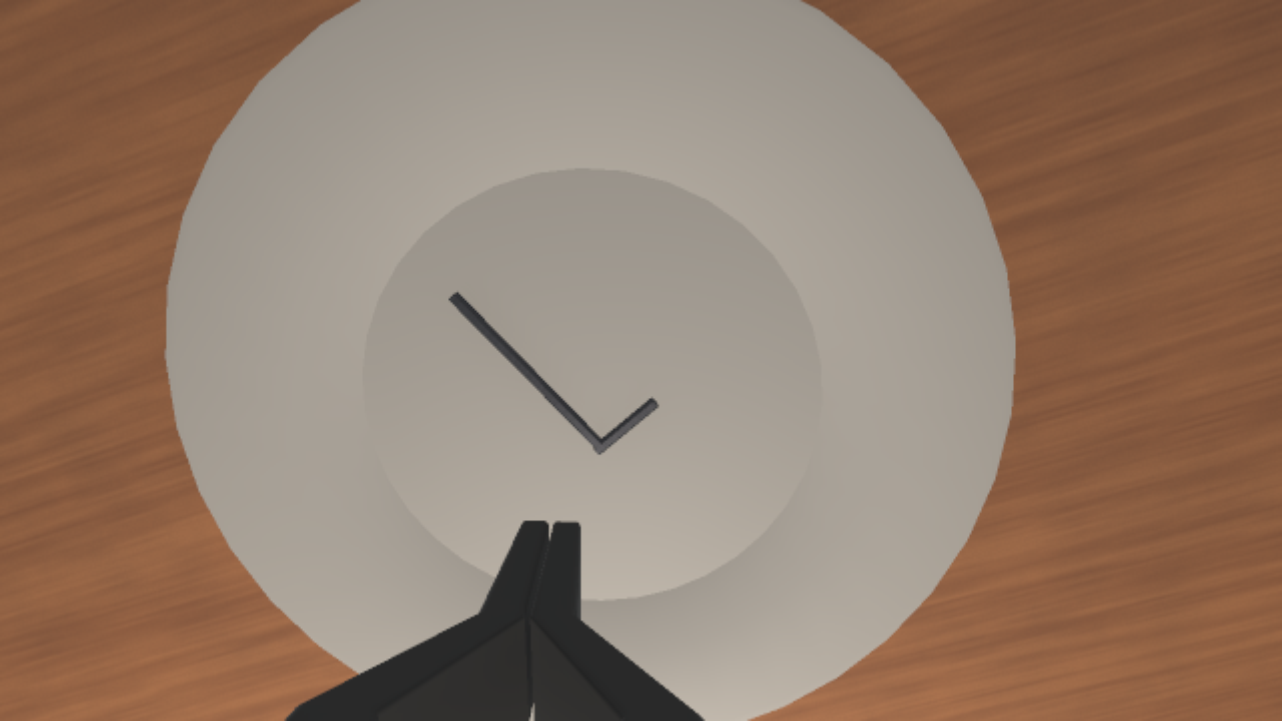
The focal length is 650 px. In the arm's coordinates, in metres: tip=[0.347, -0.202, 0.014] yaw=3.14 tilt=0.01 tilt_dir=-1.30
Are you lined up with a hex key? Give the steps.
Hex key: pixel (545, 387)
Spot straight below the gripper: (595, 389)
Gap right in the image ≈ -0.016 m
Gap up in the image ≈ 0.002 m
Image right, in the arm's axes = (cos(yaw), sin(yaw)) = (cos(3.14), sin(3.14)) = (-1.000, 0.002)
Image up, in the arm's axes = (-sin(yaw), cos(yaw)) = (-0.002, -1.000)
Move = gap right × image right + gap up × image up = -0.016 × (-1.000, 0.002) + 0.002 × (-0.002, -1.000) = (0.016, -0.002) m
Goal = tip + move = (0.347, -0.202) + (0.016, -0.002) = (0.363, -0.204) m
Distance to move = √(0.016² + (-0.002)²) = 0.016 m
Lined up (within 0.02 m)? 0.016 < 0.02, so yes
